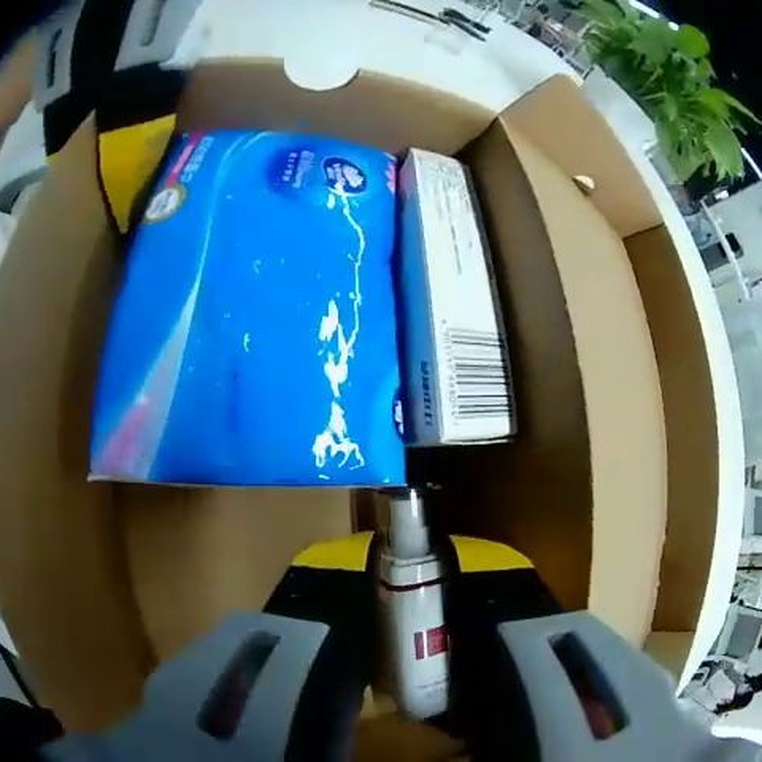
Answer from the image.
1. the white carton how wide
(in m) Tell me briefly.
0.035 meters or so.
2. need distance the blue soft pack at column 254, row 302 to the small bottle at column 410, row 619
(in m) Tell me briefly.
roughly 0.109 meters
